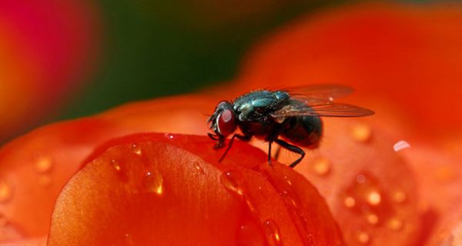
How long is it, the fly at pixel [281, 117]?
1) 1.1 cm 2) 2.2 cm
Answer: 1
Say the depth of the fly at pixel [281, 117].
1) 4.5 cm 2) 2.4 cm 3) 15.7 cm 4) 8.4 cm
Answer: 4
